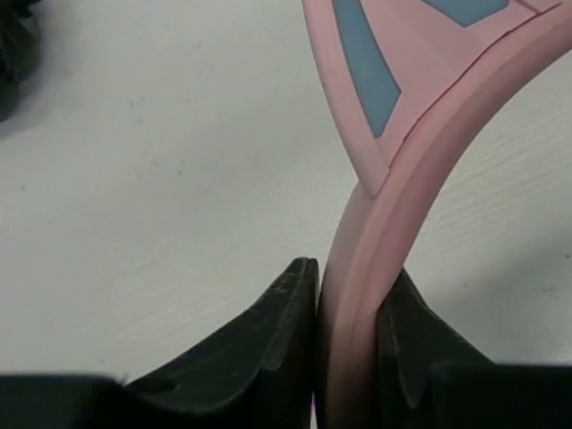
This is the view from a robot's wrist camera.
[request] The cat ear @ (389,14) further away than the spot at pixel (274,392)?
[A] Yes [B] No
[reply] A
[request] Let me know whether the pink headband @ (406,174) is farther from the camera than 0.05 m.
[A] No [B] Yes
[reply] B
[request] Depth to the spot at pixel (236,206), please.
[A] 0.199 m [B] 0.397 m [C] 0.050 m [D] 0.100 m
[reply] B
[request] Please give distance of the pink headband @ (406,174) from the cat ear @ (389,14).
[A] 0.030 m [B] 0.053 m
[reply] A
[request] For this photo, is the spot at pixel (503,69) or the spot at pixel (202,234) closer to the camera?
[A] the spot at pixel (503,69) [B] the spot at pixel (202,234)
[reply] A
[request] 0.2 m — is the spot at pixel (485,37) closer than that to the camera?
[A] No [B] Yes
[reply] B
